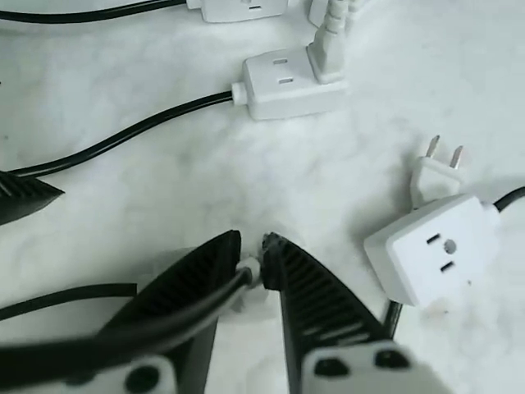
To group a napkin with the loose two-prong plug near <435, 171>, which side of the photo, left or right, should it be placed on?
Answer:
right
If I crop a thin strip at a time from the right side, which of the white cube outlet socket near <434, 247> or the small white plug near <248, 272> stays in the picture longer?
Answer:
the small white plug
Someone ordered these by distance from the lens, farthest first: the flat white socket near <287, 82>, then the small white plug near <248, 272>. Is that wrong or correct?
Answer:
correct
A robot reported the small white plug near <248, 272> as the less distant object compared with the flat white socket near <287, 82>. Was that report accurate?
Answer:
yes
Is it wrong to say the small white plug near <248, 272> isn't to the left of the loose two-prong plug near <435, 171>?
Answer:
yes
When a scanner sweeps this picture from top to bottom, does it reach the loose two-prong plug near <435, 171> earlier than the small white plug near <248, 272>?
Answer:
yes
